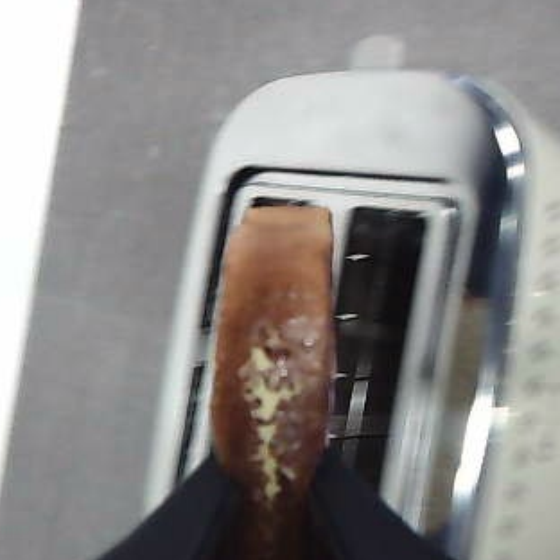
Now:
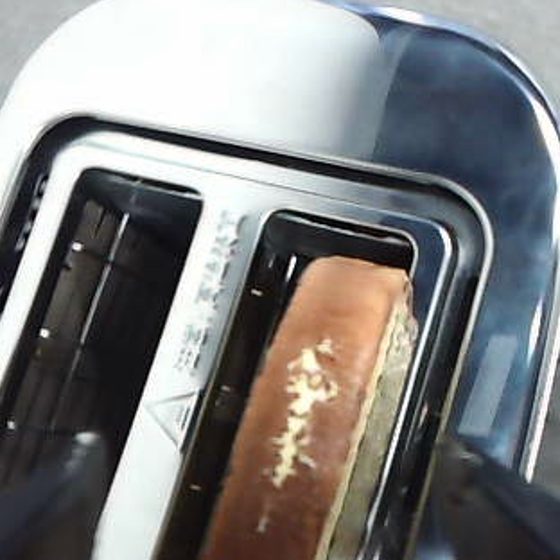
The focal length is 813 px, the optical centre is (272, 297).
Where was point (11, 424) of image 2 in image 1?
hidden
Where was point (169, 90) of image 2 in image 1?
[292, 144]
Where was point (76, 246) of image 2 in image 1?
hidden
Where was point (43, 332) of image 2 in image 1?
hidden
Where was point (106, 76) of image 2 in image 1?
[259, 141]
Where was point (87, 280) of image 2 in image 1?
hidden
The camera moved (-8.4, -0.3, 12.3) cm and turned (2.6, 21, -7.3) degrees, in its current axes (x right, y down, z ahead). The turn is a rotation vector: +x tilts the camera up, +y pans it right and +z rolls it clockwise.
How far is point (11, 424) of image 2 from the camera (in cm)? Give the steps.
Same point in image 1: hidden, so can't triangulate
Estimated depth: about 21.5 cm
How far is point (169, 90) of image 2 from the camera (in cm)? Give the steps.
Same point in image 1: (292, 144)
Lens distortion: small
With the camera's turn undone = (292, 144) rotated by (-2.6, -21, 7.3) degrees = (3, 159)
Shift in x = 3 - 169 = -166 px
Pixels from centre = 3 - 272 = -269 px
Depth = (focal length * move right - pixels from centre * move ahead) / shift = (813 * (-8.4) - (-269) * 12.3) / (-166) = (-6829.2 - (-3308.7)) / (-166) = -3520.5 / (-166) = 21.2 cm
